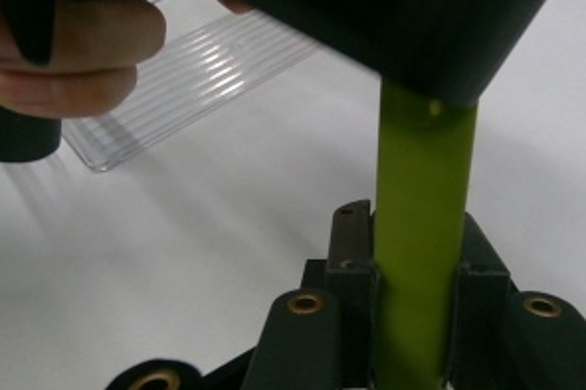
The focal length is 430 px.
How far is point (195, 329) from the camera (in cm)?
17.9
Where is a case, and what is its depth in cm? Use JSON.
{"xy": [422, 214], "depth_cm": 7.3}
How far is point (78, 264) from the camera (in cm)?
20.5
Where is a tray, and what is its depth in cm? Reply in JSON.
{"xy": [195, 84], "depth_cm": 28.8}
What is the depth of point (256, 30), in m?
0.33
